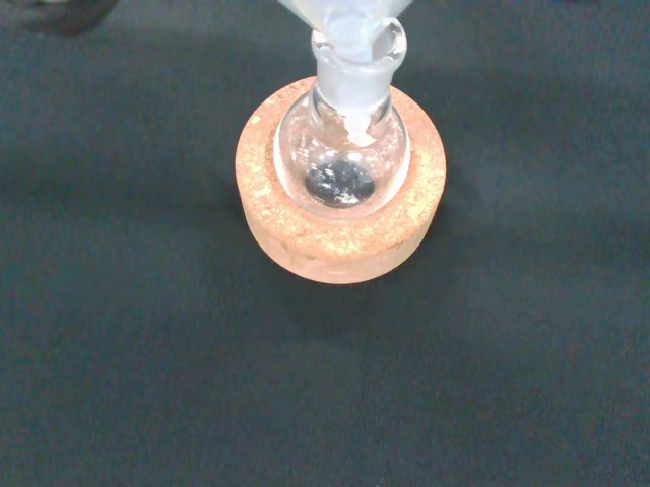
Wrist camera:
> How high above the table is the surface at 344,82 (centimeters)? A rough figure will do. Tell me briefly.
The surface at 344,82 is 8 centimeters above the table.
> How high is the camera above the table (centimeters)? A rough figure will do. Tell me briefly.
The lens's height over the table is 23 centimeters.
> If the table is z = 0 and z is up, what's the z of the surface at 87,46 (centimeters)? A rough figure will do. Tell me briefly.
The surface at 87,46 is 0 centimeters above the table.
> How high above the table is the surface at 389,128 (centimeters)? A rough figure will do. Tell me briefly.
Measured up from the table, the surface at 389,128 is at 5 centimeters.
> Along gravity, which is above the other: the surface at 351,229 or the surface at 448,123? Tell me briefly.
The one that's higher is the surface at 351,229.
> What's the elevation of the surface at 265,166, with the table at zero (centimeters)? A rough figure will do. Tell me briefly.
Relative to the table, the height of the surface at 265,166 is 3 centimeters.
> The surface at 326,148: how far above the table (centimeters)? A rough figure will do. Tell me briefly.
Relative to the table, the height of the surface at 326,148 is 4 centimeters.
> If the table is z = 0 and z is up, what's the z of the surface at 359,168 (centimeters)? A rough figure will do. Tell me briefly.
Measured up from the table, the surface at 359,168 is at 4 centimeters.
